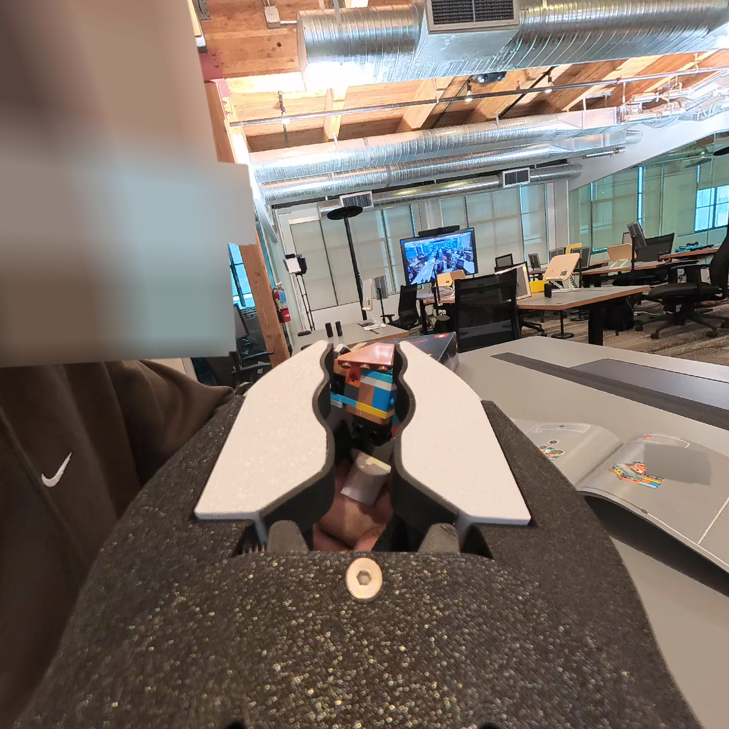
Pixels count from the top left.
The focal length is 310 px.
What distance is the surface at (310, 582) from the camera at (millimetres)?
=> 49
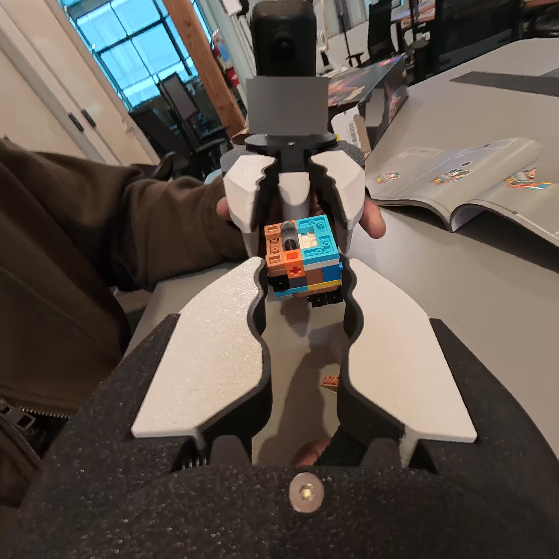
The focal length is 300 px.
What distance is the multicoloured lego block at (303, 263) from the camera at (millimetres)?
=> 131
